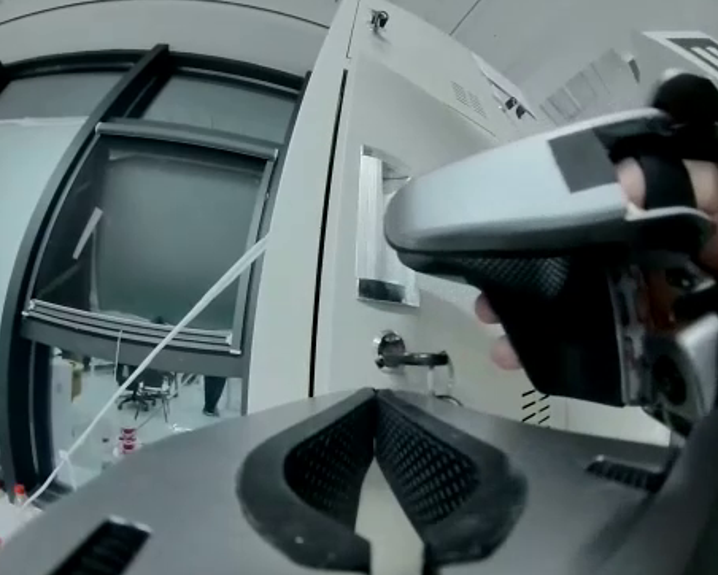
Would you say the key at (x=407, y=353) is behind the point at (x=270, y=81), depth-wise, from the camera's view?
no
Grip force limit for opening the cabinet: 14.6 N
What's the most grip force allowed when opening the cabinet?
14.6 N
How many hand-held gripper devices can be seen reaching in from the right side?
One
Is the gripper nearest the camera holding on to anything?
No, its black fingers aren't holding anything.
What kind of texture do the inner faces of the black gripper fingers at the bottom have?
A dimpled, mesh-like grid
